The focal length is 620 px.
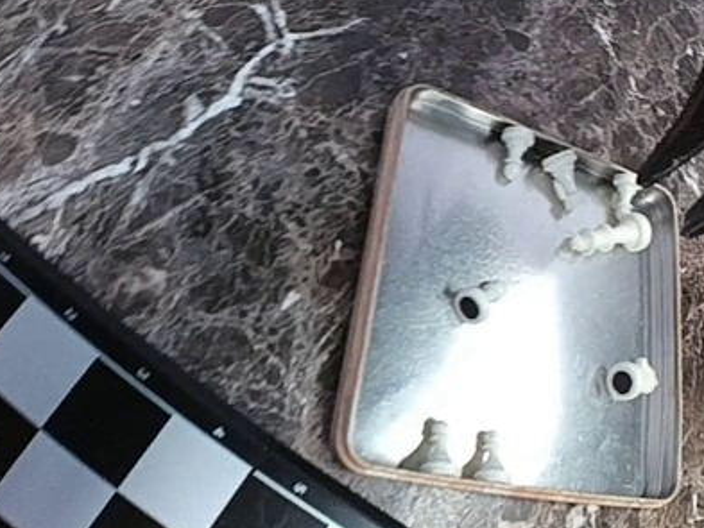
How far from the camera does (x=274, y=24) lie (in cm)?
27.3

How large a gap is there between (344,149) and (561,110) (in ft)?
0.441

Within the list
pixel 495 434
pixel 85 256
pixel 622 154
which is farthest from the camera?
pixel 622 154

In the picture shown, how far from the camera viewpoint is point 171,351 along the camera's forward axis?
8.42 inches

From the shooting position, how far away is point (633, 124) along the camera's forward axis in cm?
33.6

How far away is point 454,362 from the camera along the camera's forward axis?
248 millimetres

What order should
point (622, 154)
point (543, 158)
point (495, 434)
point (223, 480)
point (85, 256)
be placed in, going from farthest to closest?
point (622, 154)
point (543, 158)
point (495, 434)
point (85, 256)
point (223, 480)

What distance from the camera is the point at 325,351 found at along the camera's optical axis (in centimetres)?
23.3

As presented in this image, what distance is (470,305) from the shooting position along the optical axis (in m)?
0.249

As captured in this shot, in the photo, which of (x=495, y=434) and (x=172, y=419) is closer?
(x=172, y=419)

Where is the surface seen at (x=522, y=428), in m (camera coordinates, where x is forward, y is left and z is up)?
(0.249, -0.072, -0.070)

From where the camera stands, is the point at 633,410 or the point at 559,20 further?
the point at 559,20

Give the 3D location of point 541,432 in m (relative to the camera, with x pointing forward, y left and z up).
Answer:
(0.251, -0.082, -0.073)

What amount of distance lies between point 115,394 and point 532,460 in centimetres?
16.9

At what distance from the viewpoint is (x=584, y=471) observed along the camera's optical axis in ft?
0.825

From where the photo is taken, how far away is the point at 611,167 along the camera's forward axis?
0.298m

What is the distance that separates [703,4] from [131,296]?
48.8 cm

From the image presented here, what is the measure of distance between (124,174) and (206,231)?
4.0 centimetres

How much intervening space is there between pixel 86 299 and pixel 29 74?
0.108 m

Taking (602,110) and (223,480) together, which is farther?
(602,110)

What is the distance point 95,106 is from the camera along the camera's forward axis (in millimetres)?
232

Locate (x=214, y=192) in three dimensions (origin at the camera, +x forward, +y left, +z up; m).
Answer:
(0.238, 0.054, 0.028)

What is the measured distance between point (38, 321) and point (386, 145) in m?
0.157
